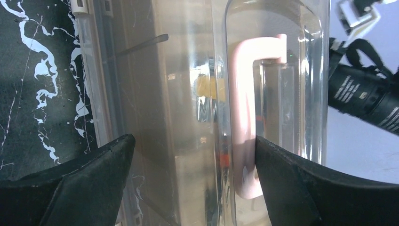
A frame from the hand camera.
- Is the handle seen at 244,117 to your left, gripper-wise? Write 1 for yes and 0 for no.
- 0
